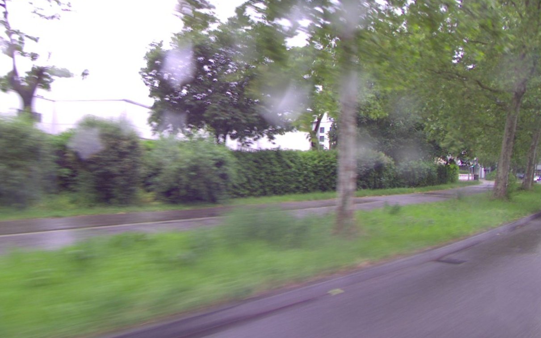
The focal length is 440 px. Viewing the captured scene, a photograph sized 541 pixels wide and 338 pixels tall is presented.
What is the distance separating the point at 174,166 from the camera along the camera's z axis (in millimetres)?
14296

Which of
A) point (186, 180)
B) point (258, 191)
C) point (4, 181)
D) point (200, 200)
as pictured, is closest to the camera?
point (4, 181)

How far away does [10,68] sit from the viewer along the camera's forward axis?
578 inches

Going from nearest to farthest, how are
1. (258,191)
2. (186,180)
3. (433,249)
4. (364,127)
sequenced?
(433,249), (186,180), (258,191), (364,127)

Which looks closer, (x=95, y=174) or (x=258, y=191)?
(x=95, y=174)

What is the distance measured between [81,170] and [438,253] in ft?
31.3

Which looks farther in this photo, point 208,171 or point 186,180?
point 208,171

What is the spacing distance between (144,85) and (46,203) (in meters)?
12.2

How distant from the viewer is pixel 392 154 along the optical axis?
3881 cm

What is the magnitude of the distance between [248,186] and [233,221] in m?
13.3

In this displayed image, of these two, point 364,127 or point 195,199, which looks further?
point 364,127

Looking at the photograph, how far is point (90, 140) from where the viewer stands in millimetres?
12747

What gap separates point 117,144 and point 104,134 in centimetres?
51

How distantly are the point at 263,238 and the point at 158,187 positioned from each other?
7.83m

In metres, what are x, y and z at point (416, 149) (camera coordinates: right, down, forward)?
(12.15, -1.57, 39.59)

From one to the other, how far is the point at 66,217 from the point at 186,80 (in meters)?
11.5

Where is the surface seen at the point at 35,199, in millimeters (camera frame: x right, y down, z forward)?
(-6606, 822, 11720)

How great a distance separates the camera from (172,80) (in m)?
22.1

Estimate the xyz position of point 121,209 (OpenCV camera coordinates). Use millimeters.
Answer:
(-4352, 1144, 12542)

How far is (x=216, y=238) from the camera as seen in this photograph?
803 cm

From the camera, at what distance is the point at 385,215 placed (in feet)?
43.4

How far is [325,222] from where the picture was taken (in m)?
10.5

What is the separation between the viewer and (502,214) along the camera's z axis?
15.2 metres
